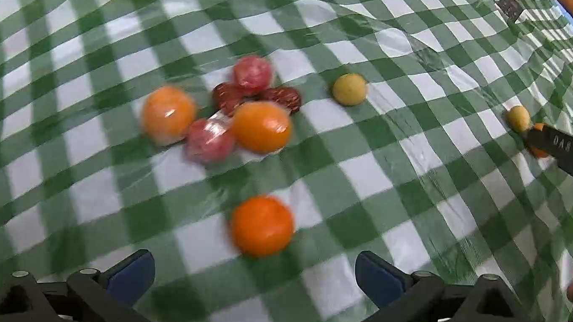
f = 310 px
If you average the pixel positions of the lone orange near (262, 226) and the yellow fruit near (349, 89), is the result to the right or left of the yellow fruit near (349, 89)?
Left.
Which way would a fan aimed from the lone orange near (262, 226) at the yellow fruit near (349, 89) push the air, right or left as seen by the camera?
Right.
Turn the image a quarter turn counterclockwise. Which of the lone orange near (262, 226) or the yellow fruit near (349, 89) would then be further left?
The yellow fruit.
